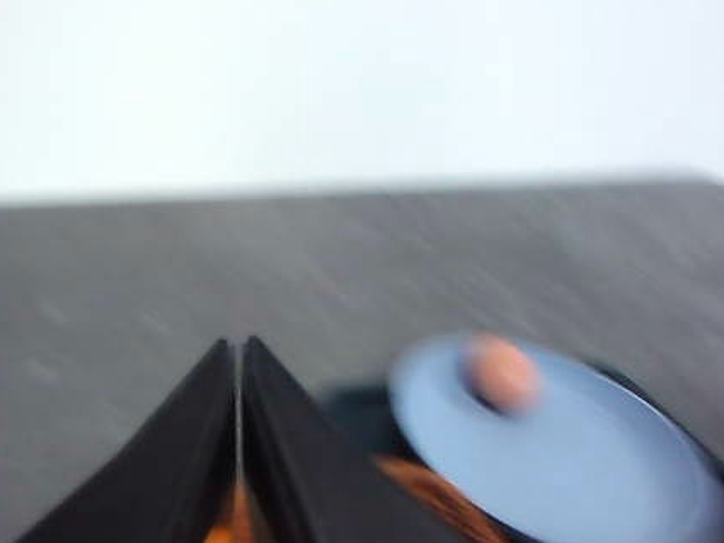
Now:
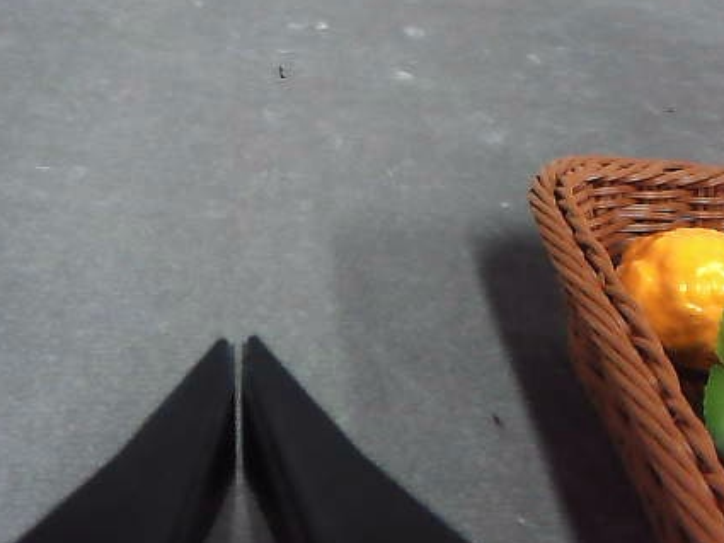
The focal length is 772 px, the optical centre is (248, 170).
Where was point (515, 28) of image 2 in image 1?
[130, 275]
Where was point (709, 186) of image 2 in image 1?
hidden
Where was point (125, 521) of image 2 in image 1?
on the gripper
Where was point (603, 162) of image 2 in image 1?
hidden
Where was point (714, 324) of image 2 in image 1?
out of view
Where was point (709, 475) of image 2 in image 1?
out of view
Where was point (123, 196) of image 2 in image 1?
out of view
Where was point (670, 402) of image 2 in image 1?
out of view
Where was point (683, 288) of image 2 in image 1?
out of view
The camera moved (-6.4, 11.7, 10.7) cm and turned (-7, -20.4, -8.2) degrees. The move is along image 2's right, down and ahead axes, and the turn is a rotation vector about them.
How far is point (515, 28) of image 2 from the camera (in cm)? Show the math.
Same point in image 1: (130, 275)
Lens distortion: small
Corrected for the turn = (130, 275) rotated by (7, 20.4, 8.2) degrees = (400, 182)
Disparity in y = 182 − 28 = 154 px
Pixels from centre = 182 − 170 = 12 px
Depth = (focal length × move down − pixels from centre × move ahead) ÷ disparity = (772 × 11.7 − 12 × 10.7) ÷ 154 = (9032.4 − 128.4) ÷ 154 = 8904 ÷ 154 = 57.8 cm
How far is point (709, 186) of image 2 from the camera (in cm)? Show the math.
Same point in image 1: hidden, so can't triangulate
Depth by eye ≈ 29.4 cm
